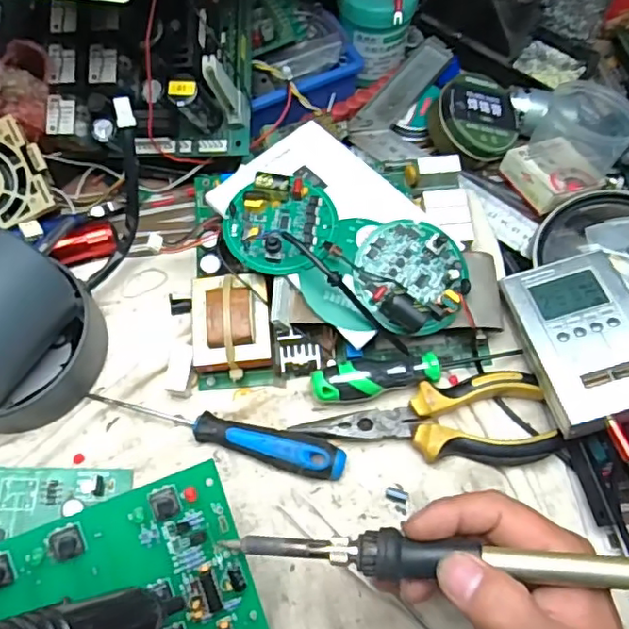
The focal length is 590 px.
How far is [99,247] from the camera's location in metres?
0.41

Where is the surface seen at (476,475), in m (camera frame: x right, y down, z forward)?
(0.096, 0.095, 0.347)

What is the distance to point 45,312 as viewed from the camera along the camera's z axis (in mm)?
340

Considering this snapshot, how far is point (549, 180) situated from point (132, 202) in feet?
0.97

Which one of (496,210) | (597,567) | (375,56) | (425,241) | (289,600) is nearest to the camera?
(597,567)

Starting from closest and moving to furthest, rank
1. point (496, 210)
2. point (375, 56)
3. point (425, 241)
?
1. point (425, 241)
2. point (496, 210)
3. point (375, 56)

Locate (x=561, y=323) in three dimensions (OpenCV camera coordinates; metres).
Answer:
(0.147, 0.006, 0.349)

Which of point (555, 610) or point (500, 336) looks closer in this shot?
point (555, 610)

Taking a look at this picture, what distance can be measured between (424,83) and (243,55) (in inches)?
5.88

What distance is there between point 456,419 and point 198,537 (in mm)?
176

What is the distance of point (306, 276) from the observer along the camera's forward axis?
1.187ft

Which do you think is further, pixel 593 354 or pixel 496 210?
pixel 496 210

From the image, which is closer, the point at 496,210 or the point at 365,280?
the point at 365,280

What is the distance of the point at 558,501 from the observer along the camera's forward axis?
1.140ft

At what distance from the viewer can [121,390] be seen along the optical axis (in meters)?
0.37

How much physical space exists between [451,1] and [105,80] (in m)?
0.30

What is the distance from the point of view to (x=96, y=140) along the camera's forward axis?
400 millimetres

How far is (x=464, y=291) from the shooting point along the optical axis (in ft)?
1.17

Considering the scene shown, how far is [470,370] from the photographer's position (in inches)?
15.12

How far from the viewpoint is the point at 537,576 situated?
0.26 metres

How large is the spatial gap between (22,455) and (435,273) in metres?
0.28

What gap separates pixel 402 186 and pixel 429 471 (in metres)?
0.20

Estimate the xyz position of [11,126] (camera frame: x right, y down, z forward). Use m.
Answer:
(-0.195, -0.121, 0.379)
